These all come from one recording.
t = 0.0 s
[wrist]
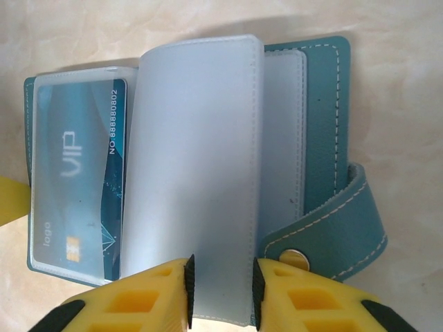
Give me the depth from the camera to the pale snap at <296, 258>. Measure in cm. roughly 8.7 centimetres
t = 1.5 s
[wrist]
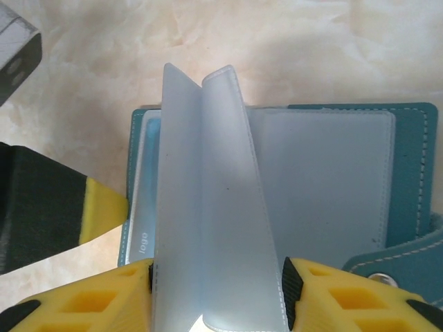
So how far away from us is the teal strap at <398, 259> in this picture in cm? roughly 10.0 centimetres
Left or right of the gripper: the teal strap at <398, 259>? right
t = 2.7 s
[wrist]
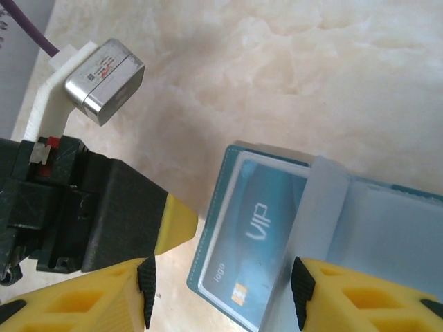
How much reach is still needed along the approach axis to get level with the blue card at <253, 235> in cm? roughly 5.5 centimetres
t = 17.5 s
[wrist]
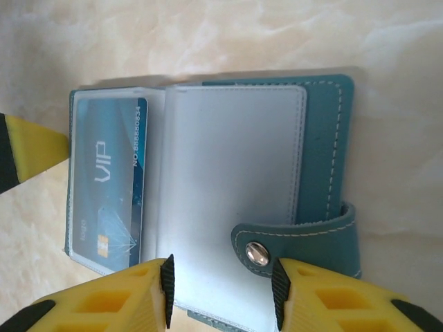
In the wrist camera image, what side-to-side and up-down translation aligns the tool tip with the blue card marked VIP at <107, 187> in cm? left: 5.7 centimetres, then up: 0.5 centimetres
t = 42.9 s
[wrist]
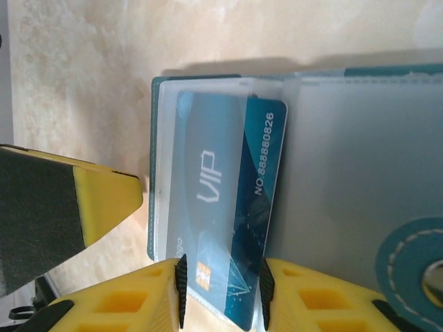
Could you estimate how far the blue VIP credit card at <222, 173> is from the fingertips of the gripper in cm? roughly 3.5 centimetres
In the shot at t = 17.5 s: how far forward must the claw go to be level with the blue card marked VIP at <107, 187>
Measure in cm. roughly 5.0 centimetres
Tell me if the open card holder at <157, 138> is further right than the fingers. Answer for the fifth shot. no
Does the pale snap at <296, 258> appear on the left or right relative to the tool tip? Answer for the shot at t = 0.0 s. right
